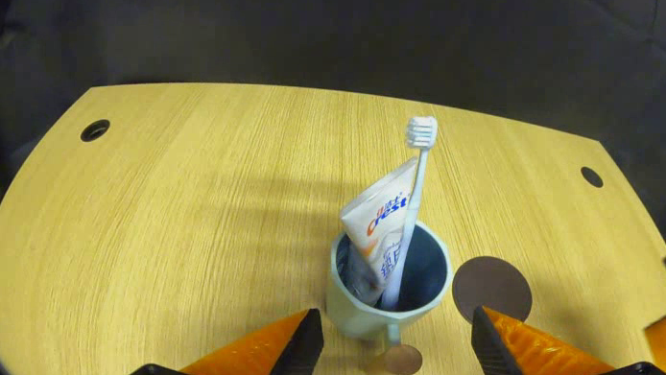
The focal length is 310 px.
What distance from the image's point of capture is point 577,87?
37.8 centimetres

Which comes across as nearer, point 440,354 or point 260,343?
point 260,343

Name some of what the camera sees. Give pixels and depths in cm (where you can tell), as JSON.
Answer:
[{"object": "coaster", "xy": [493, 288], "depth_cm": 27.4}, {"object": "cup", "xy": [359, 316], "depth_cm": 17.6}, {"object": "toothpaste", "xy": [380, 220]}, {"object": "desktop", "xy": [170, 225], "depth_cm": 30.8}]

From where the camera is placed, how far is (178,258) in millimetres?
281

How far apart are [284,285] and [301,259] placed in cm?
3.6

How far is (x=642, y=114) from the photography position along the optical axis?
1.228ft

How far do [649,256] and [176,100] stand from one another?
0.887 metres

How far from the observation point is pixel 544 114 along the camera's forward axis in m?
0.443

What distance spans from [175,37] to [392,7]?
33.7 cm

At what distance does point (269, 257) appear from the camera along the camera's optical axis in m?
0.293

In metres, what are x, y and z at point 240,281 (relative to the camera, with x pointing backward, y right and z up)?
(-0.272, -0.092, -0.099)

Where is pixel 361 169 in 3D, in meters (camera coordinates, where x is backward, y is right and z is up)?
(-0.395, 0.036, 0.027)

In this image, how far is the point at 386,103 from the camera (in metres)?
0.515

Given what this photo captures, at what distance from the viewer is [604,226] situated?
34.5 cm

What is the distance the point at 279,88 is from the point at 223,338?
448 mm

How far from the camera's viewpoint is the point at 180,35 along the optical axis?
38.6 centimetres

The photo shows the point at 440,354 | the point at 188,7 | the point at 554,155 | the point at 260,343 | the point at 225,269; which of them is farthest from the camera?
the point at 554,155
